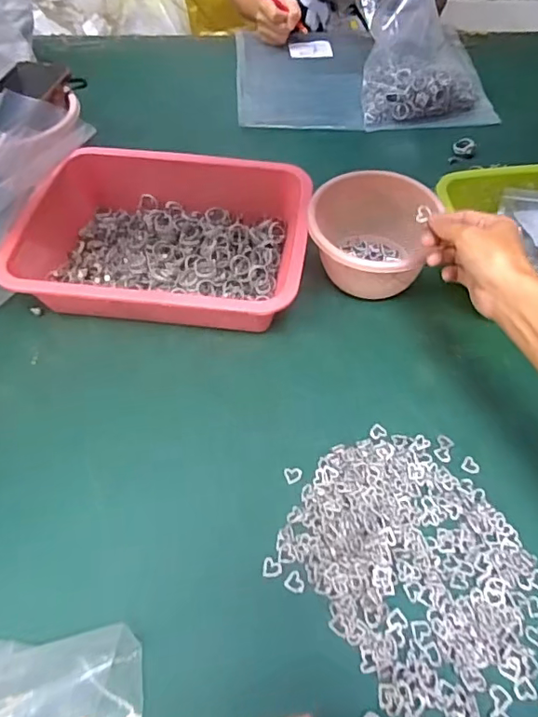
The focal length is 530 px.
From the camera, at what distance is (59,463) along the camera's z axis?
0.514 m

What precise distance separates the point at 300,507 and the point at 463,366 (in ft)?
0.763

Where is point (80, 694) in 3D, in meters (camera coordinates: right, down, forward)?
(-0.136, 0.243, 0.408)

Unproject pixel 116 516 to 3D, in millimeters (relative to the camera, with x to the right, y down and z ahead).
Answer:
(-132, 137, 482)

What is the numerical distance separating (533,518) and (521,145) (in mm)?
771

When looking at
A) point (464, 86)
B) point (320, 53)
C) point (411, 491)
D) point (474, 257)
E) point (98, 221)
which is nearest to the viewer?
point (474, 257)

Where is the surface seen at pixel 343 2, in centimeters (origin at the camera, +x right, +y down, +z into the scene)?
(14.7, -69.9, 101.2)

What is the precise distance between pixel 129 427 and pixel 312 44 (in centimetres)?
77.7

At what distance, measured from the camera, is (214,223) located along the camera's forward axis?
636 mm

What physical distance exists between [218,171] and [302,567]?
1.488 feet

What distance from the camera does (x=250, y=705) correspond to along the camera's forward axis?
41.1cm

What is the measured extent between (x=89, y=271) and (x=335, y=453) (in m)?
0.345

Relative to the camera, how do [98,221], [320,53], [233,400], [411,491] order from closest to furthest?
[411,491], [233,400], [98,221], [320,53]

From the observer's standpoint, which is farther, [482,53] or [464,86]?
[482,53]

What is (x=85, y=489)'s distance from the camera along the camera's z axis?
499 mm

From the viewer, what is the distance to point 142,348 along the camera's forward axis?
0.577 meters

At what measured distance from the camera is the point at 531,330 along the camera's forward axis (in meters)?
0.375

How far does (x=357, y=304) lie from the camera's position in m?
0.598

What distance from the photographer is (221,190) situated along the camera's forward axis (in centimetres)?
65.5

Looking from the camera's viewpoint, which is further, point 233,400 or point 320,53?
point 320,53

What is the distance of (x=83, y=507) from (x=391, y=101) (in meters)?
0.701

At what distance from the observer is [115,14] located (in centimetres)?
165.2

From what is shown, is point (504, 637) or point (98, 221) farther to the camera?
point (98, 221)
